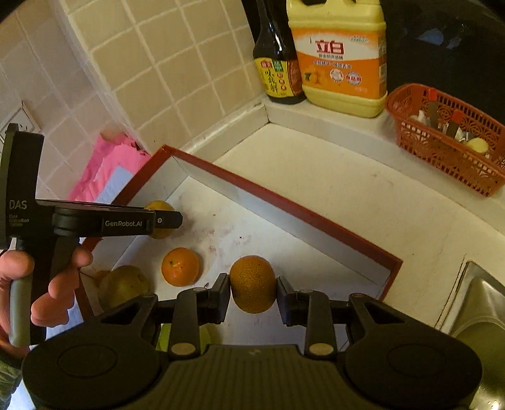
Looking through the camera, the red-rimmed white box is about 185 mm away.
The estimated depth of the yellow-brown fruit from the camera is 222 mm.
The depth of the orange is 123 mm.
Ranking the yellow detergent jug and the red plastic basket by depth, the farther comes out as the yellow detergent jug.
